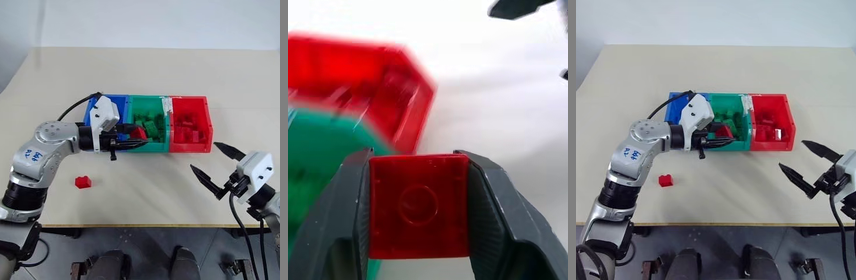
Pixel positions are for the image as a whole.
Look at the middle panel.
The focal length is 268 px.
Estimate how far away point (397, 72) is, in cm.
28.6
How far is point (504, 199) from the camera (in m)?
0.06
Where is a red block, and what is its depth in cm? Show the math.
Position in the image: (418, 204)
Edges: (419, 155), (419, 258)
Size in the image = 258 − 155 = 103 px
Physical size ≈ 3.2 cm
Distance from the camera = focal length × physical size ÷ size in the image = 268 × 3.2 ÷ 103 = 8.3 cm
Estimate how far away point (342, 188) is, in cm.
7.0
